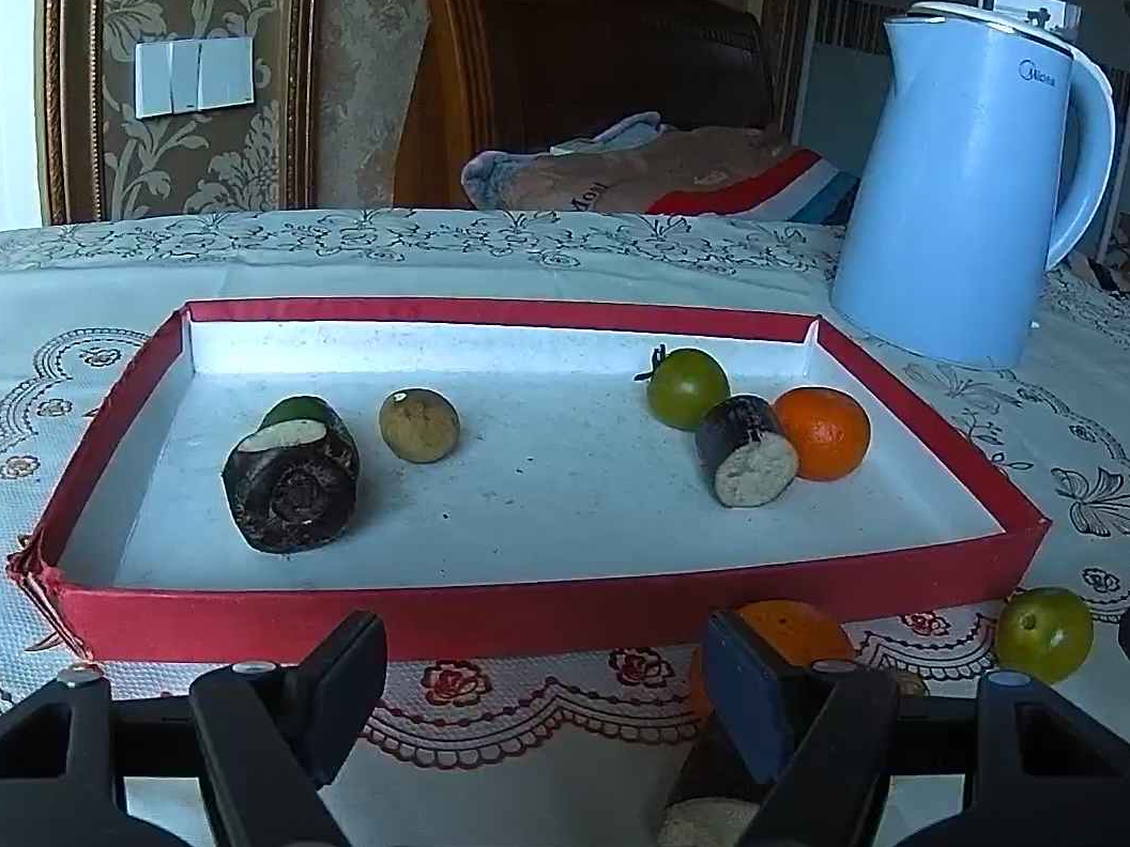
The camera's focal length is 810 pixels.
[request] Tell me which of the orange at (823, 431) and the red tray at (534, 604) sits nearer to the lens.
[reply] The red tray
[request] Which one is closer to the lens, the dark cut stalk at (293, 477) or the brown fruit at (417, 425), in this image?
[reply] The dark cut stalk
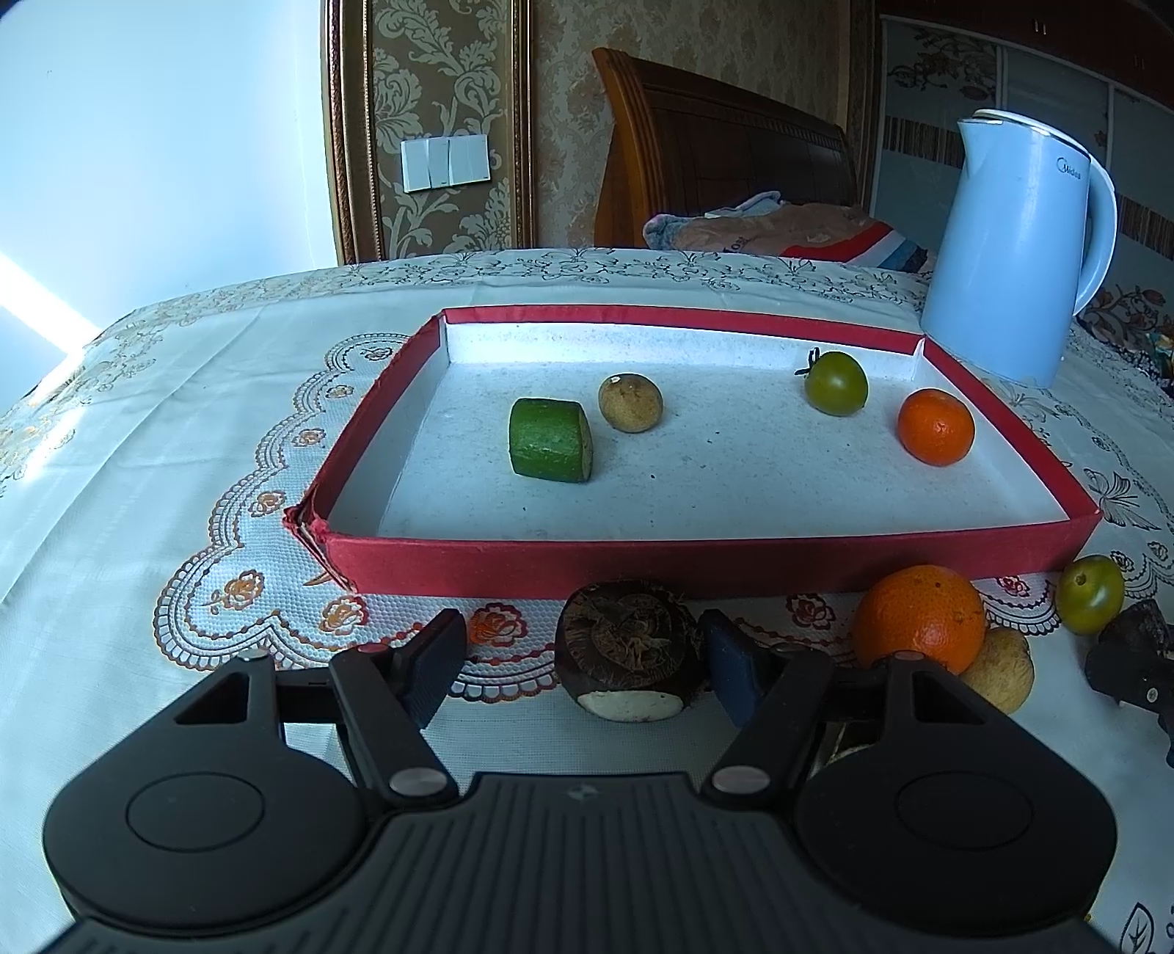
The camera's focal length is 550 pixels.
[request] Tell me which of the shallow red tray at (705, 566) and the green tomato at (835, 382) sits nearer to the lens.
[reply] The shallow red tray
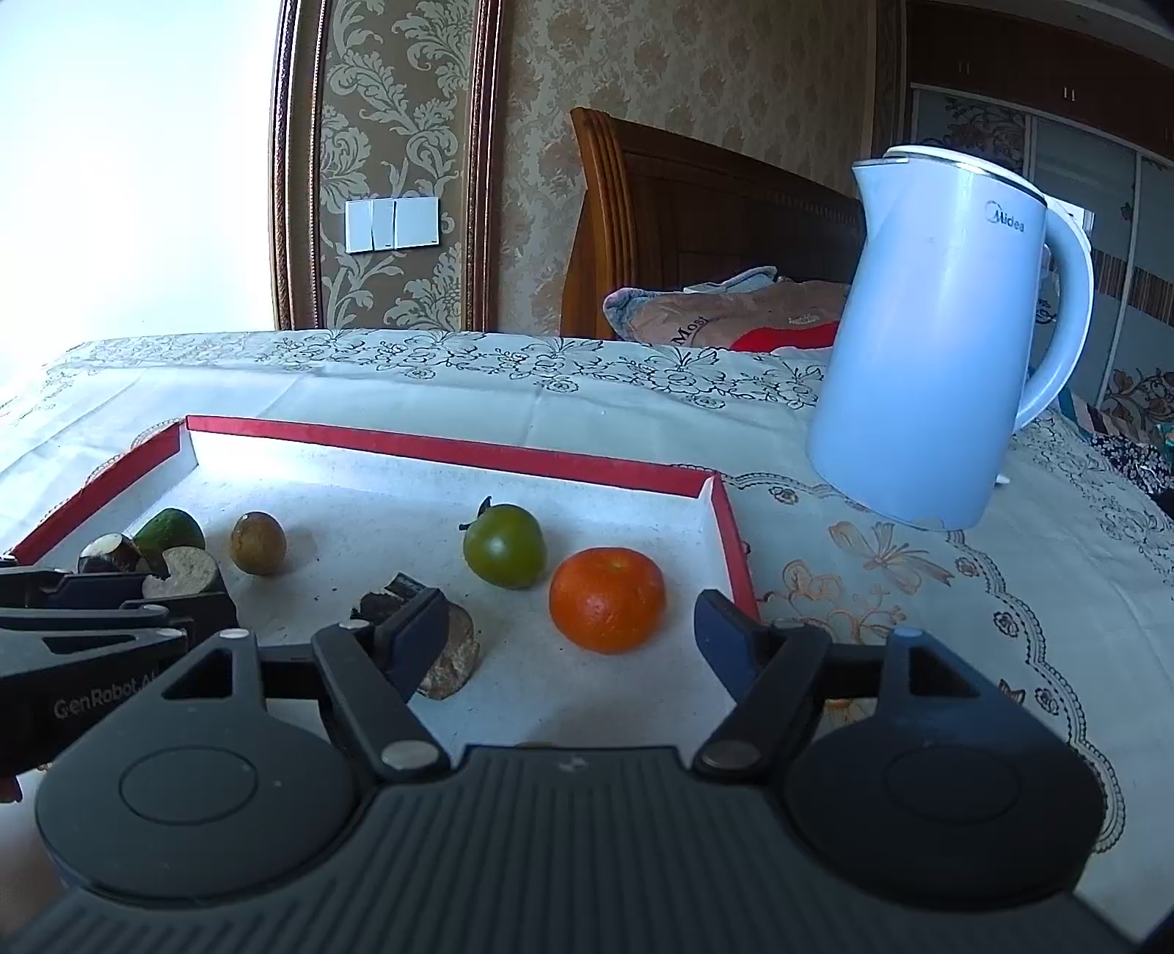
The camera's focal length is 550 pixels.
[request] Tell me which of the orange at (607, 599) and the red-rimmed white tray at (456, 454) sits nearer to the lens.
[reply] The orange
